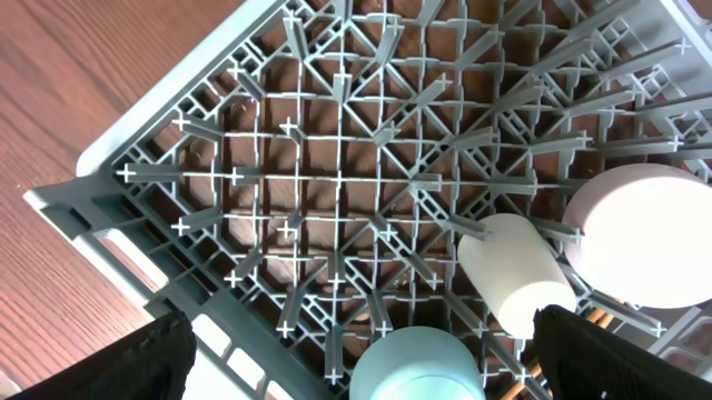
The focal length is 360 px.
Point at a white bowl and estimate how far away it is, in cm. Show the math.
Position in the image: (644, 240)
Edges: (636, 163), (636, 303)
Apparent size = 303 - 163 = 140 px
True size: about 11.1 cm
Depth = focal length * true size / apparent size = 360 * 11.1 / 140 = 28.5 cm
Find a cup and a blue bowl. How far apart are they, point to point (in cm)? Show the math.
Cup: pixel (515, 273), depth: about 26.7 cm
Blue bowl: pixel (417, 367), depth: about 27.9 cm
Difference in the image plane: about 10.3 cm
Depth difference = 27.9 - 26.7 = 1.2 cm
Total distance = sqrt(difference in the image plane^2 + depth difference^2) = sqrt(10.3^2 + 1.2^2) = 10.4 cm
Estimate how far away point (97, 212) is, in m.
0.28
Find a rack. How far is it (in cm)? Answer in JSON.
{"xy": [312, 167], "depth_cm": 34.5}
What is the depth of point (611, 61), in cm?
34.9
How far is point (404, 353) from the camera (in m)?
0.29
